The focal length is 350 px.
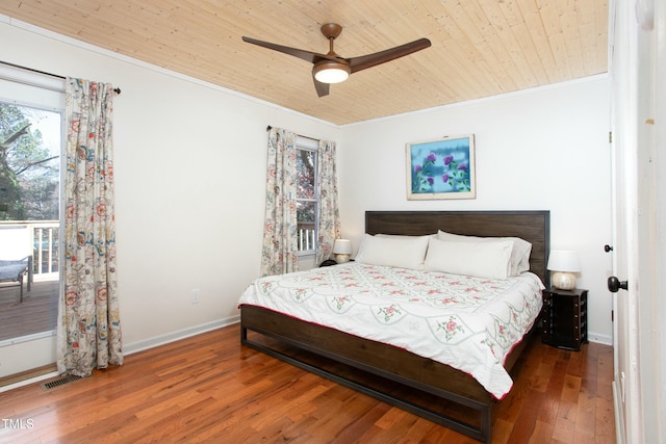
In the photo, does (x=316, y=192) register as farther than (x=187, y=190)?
Yes

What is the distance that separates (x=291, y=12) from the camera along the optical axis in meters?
2.37

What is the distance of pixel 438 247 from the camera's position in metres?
3.77

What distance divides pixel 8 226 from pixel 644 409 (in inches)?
140

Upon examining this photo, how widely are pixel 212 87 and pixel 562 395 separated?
13.4 feet

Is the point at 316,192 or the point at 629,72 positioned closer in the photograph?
the point at 629,72

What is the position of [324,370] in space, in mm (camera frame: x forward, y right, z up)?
(2734, -69, -1166)

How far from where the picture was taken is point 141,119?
3.19 metres

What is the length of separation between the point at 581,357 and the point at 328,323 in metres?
2.26

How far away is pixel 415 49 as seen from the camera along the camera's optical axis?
2211mm

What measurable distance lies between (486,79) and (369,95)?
3.99 ft

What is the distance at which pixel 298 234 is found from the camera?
4855 millimetres

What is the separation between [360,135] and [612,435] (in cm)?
421

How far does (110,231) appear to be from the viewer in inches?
113

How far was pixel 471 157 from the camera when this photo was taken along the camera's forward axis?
4078mm

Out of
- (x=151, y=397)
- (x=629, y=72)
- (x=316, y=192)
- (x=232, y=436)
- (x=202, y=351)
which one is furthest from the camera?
(x=316, y=192)

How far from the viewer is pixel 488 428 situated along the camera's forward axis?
1.86 m

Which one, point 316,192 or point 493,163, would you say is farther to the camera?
point 316,192

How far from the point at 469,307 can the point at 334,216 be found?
3106mm

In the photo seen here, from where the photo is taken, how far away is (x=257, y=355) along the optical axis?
3086 mm

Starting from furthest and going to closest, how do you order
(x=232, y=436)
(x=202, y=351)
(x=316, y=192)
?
(x=316, y=192) > (x=202, y=351) > (x=232, y=436)

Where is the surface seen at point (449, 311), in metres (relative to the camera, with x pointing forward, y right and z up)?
(2.17, 0.72, -0.56)

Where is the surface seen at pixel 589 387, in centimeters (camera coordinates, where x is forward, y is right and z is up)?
(248, 182, -118)
